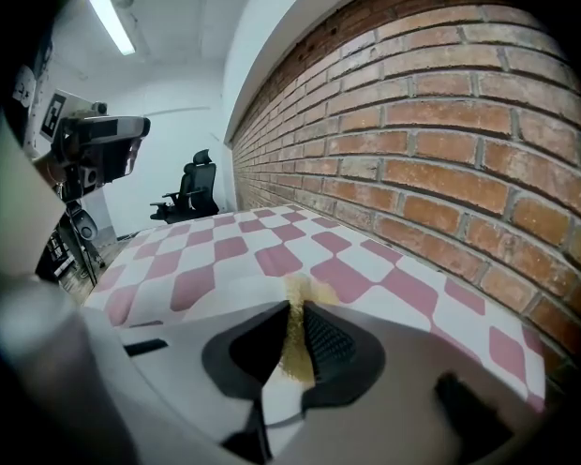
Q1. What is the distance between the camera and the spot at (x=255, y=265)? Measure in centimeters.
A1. The spot at (x=255, y=265) is at a depth of 22.7cm.

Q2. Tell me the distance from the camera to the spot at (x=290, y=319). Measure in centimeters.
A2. Relative to the camera, the spot at (x=290, y=319) sits at a depth of 10.4cm.

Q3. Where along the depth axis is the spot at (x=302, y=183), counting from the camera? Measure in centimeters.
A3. The spot at (x=302, y=183) lies at roughly 53.1cm from the camera.

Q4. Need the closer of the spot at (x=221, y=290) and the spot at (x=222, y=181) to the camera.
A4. Between the spot at (x=222, y=181) and the spot at (x=221, y=290), the nearer to the camera turns out to be the spot at (x=221, y=290).

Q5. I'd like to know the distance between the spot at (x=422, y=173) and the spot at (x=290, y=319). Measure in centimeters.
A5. The distance from the spot at (x=422, y=173) to the spot at (x=290, y=319) is 30.0cm.

